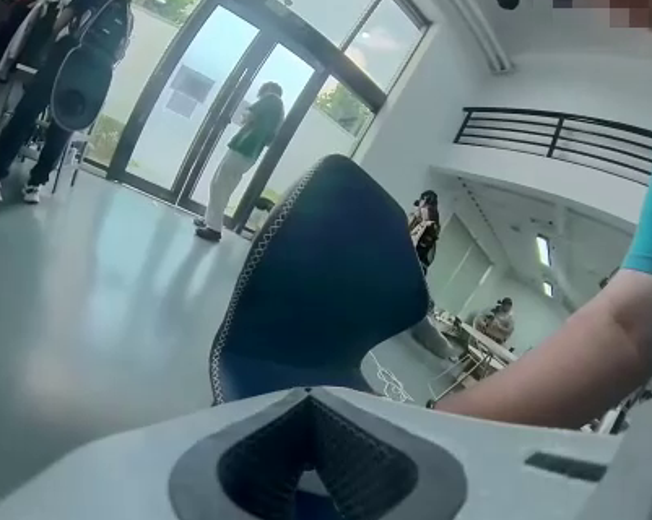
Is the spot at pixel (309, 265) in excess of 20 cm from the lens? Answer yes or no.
Yes

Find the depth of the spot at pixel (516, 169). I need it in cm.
Around 269.5 cm

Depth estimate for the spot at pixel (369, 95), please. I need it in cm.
Around 315.4 cm

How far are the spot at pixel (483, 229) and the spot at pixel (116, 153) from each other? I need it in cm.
Around 668.6 cm

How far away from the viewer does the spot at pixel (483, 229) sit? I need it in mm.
Around 5164 mm

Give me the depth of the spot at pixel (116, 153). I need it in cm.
Around 206.0 cm

